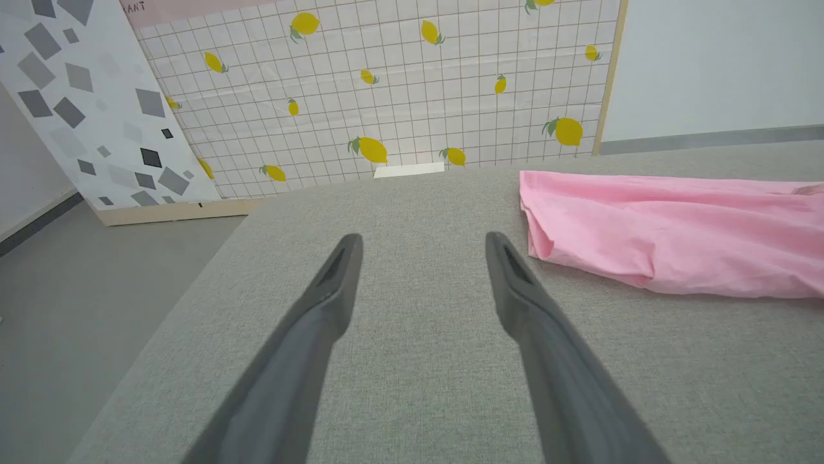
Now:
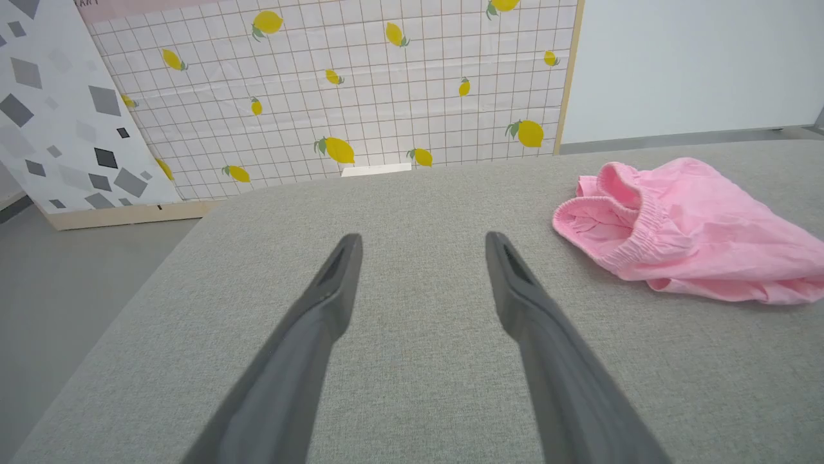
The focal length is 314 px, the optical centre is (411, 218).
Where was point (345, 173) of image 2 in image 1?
[378, 172]
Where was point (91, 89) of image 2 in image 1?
[138, 91]
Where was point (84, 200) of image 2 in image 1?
[130, 197]
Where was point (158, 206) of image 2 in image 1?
[199, 204]
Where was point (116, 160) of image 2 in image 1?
[161, 160]
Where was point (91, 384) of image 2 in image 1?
[148, 381]
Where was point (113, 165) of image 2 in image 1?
[158, 164]
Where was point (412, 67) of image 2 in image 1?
[447, 65]
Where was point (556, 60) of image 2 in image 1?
[598, 55]
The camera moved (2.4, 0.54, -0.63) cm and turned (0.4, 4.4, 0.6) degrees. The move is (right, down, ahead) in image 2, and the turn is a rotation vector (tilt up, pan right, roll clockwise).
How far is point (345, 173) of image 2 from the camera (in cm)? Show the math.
Same point in image 1: (378, 172)
Lens distortion: small
Without the rotation = (378, 172) rotated by (-0.4, -4.4, -0.6) degrees = (353, 174)
Disparity in x = 353 - 345 = 8 px, too small to triangulate
Depth by eye ≈ 98.5 cm
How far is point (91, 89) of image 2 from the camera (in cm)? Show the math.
Same point in image 1: (138, 91)
Lens distortion: too large to triangulate
Depth by eye ≈ 82.9 cm
